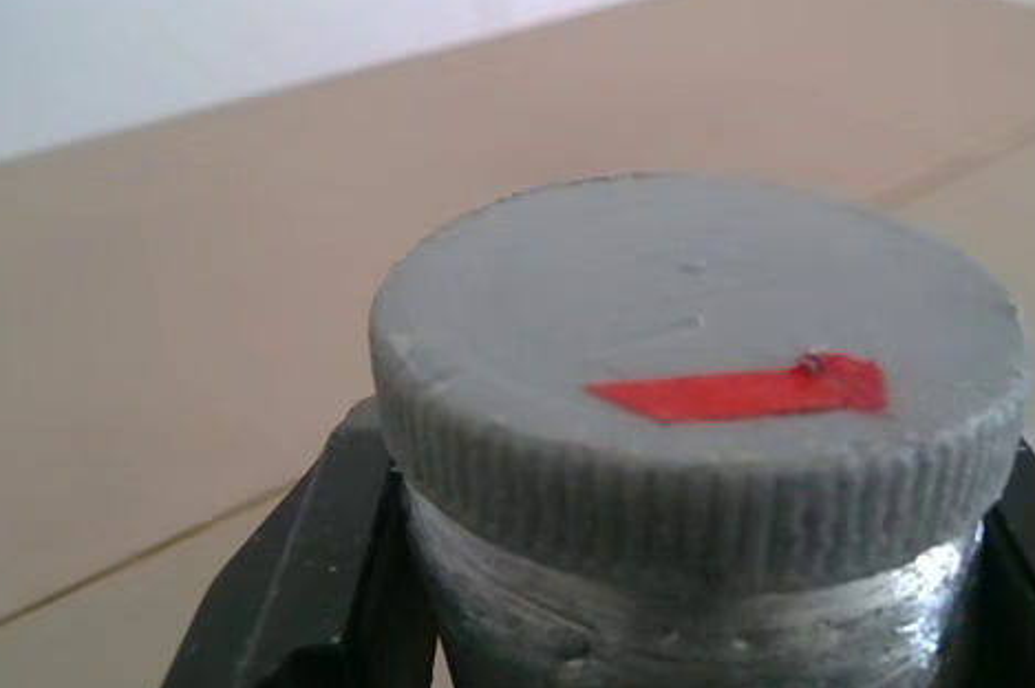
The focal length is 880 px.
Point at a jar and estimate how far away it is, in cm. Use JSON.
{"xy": [641, 576], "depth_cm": 5.5}
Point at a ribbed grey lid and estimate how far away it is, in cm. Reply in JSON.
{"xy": [557, 289], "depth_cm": 6.7}
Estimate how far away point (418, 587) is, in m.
0.073
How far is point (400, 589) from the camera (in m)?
0.068
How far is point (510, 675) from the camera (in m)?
0.064
